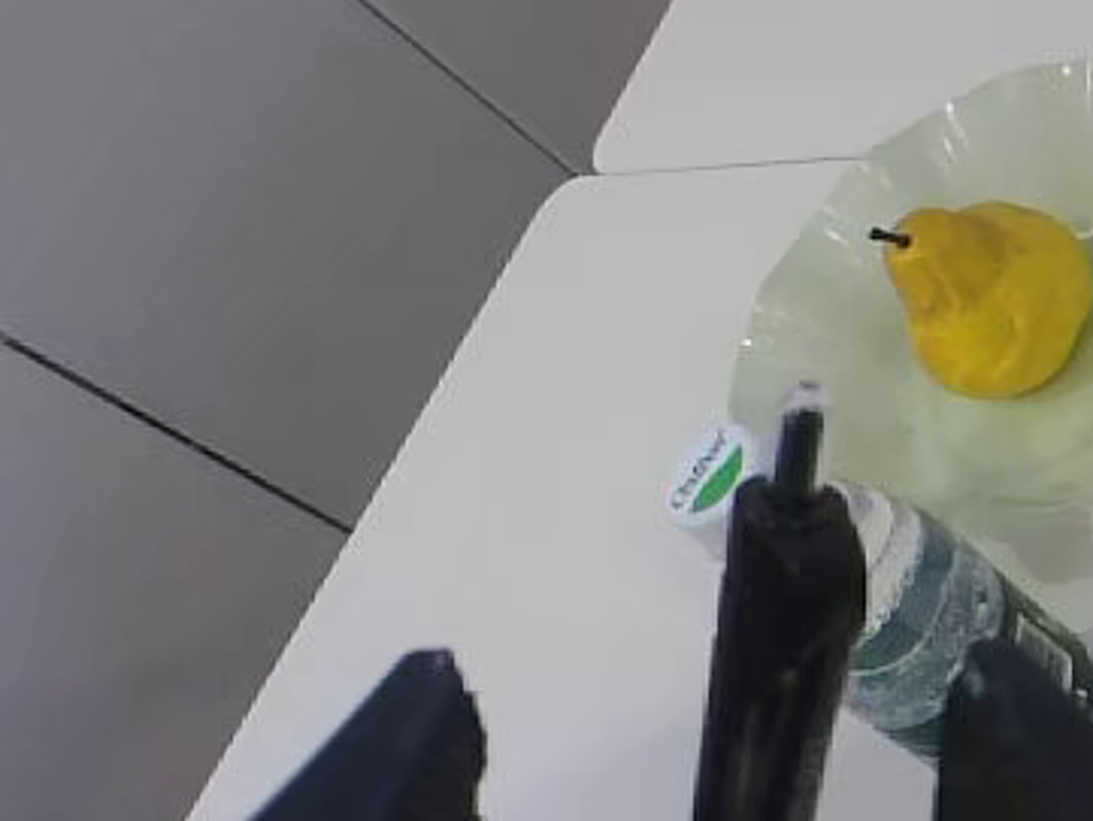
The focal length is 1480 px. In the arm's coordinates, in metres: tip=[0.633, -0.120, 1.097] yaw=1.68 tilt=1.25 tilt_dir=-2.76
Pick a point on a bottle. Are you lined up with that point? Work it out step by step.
Bottle: pixel (940, 598)
Where the gripper would land if lowered vertically: (751, 722)
Gap right in the picture ≈ -0.091 m (as if seen from straight overhead; perspective puts the point's pixel right of the landing spot)
Gap up in the picture ≈ 0.158 m
Picture right, in the arm's axes = (cos(yaw), sin(yaw)) = (cos(1.68), sin(1.68)) = (-0.109, 0.994)
Picture up, in the arm's axes = (-sin(yaw), cos(yaw)) = (-0.994, -0.109)
Move = gap right × picture right + gap up × picture up = -0.091 × (-0.109, 0.994) + 0.158 × (-0.994, -0.109) = (-0.147, -0.108) m
New position = tip + move = (0.633, -0.120) + (-0.147, -0.108) = (0.486, -0.228) m
Distance to move = √((-0.147)² + (-0.108)²) = 0.182 m
Lined up (within 0.02 m)? 0.182 ≥ 0.02, so no
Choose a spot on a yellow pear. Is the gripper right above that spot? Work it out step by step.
Yellow pear: pixel (994, 280)
Where the gripper would land if lowered vertically: (751, 722)
Gap right in the picture ≈ -0.079 m (as if seen from straight overhead; perspective puts the point's pixel right of the landing spot)
Gap up in the picture ≈ 0.315 m
Picture right, in the arm's axes = (cos(yaw), sin(yaw)) = (cos(1.68), sin(1.68)) = (-0.109, 0.994)
Picture up, in the arm's axes = (-sin(yaw), cos(yaw)) = (-0.994, -0.109)
Move = gap right × picture right + gap up × picture up = -0.079 × (-0.109, 0.994) + 0.315 × (-0.994, -0.109) = (-0.304, -0.113) m
New position = tip + move = (0.633, -0.120) + (-0.304, -0.113) = (0.329, -0.233) m
Distance to move = √((-0.304)² + (-0.113)²) = 0.324 m
Lined up (within 0.02 m)? 0.324 ≥ 0.02, so no
